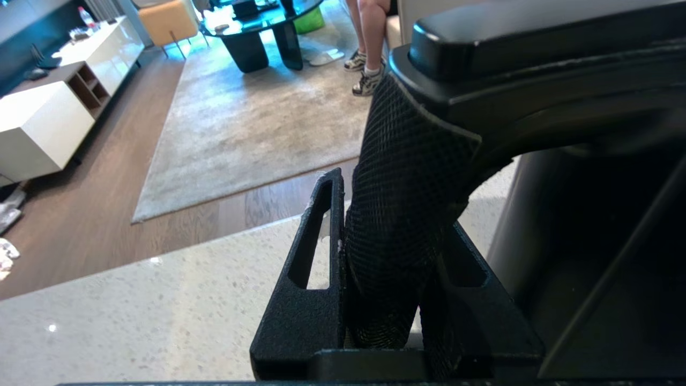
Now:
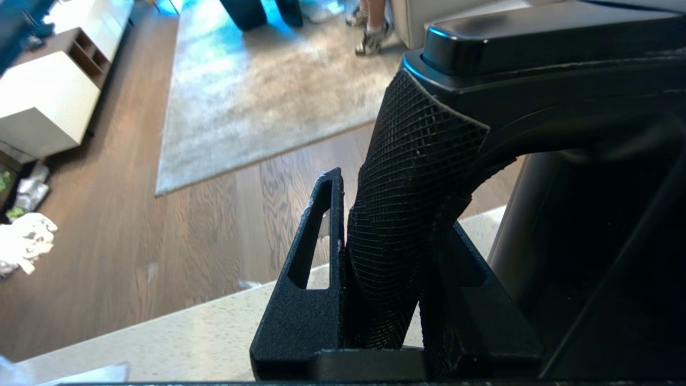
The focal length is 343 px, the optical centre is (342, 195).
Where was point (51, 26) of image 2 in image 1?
[58, 60]
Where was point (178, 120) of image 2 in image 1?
[168, 150]
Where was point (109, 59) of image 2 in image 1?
[110, 93]
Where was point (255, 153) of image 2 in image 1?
[242, 182]
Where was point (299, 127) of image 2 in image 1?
[290, 158]
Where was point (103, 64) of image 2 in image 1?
[103, 98]
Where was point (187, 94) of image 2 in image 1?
[182, 127]
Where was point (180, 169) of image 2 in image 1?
[162, 196]
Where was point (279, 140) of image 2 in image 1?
[268, 170]
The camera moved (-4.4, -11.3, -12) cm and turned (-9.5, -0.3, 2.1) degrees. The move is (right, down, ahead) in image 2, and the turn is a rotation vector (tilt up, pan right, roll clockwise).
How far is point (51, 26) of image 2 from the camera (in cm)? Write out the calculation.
Same point in image 1: (58, 60)
Lens distortion: small
Without the rotation = (58, 60) rotated by (9.5, 0.3, -2.1) degrees = (32, 2)
Shift in y = 2 − 26 = -24 px
Pixels from centre = 2 − 195 = -193 px
Depth = (focal length × move down − pixels from centre × move ahead) / shift = (343 × (-11.3) − (-193) × (-12)) / (-24) = (-3875.9 − 2316) / (-24) = -6191.9 / (-24) = 258.0 cm
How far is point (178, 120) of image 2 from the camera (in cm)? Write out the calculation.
Same point in image 1: (168, 150)
Lens distortion: small
Without the rotation = (168, 150) rotated by (9.5, 0.3, -2.1) degrees = (162, 97)
Shift in y = 97 − 120 = -23 px
Pixels from centre = 97 − 195 = -98 px
Depth = (focal length × move down − pixels from centre × move ahead) / shift = (343 × (-11.3) − (-98) × (-12)) / (-23) = (-3875.9 − 1176) / (-23) = -5051.9 / (-23) = 219.6 cm
